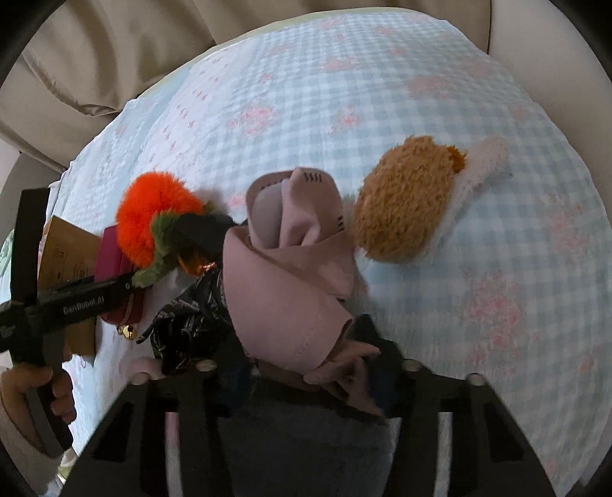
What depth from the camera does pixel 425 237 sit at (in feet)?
0.305

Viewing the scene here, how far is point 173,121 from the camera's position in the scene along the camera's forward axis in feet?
0.882

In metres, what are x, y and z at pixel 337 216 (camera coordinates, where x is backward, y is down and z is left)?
(-0.106, -0.020, -0.015)

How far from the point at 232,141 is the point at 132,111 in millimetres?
525

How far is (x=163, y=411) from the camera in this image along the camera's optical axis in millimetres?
62

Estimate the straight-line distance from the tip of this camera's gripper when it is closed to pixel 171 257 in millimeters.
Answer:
96

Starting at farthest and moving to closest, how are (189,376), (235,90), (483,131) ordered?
1. (235,90)
2. (483,131)
3. (189,376)

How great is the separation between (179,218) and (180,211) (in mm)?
15

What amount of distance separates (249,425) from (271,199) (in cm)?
12.9

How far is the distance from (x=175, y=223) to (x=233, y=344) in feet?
0.250

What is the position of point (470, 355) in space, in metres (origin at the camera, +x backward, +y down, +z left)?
(-0.093, 0.049, -0.086)

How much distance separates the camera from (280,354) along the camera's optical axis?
8.0cm

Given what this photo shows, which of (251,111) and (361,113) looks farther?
(251,111)

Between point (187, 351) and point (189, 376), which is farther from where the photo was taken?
point (187, 351)

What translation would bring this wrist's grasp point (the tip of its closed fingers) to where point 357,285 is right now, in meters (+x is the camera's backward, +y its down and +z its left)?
(0.004, -0.023, -0.027)

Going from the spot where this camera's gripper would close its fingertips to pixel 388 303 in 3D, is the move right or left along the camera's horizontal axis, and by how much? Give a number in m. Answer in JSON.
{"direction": "right", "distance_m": 0.042}

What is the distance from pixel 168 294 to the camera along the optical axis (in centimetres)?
17.0

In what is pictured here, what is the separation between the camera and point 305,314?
7.9 cm

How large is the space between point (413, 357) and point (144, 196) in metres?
0.188

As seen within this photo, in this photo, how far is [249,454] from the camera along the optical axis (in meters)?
0.108

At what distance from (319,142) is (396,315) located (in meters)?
0.132

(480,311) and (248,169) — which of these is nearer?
(480,311)

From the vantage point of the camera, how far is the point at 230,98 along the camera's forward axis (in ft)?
0.758

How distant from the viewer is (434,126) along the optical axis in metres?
0.135

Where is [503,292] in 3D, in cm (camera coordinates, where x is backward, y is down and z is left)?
(-9.5, 1.8, -10.9)

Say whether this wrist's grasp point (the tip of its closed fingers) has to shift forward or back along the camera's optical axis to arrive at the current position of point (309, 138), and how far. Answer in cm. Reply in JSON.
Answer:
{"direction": "forward", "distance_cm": 3.7}

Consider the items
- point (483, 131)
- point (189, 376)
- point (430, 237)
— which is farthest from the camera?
point (483, 131)
